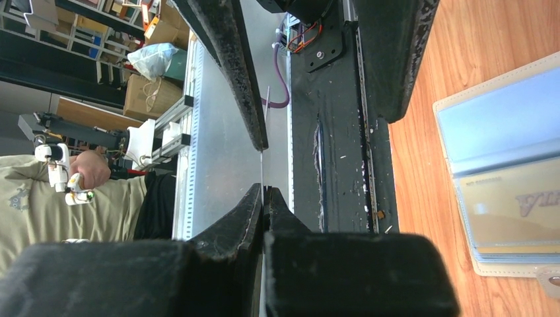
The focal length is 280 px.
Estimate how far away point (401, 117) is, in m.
0.10
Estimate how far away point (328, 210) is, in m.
0.36
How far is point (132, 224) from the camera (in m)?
0.99
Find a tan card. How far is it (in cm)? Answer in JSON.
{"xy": [510, 195], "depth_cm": 21.6}
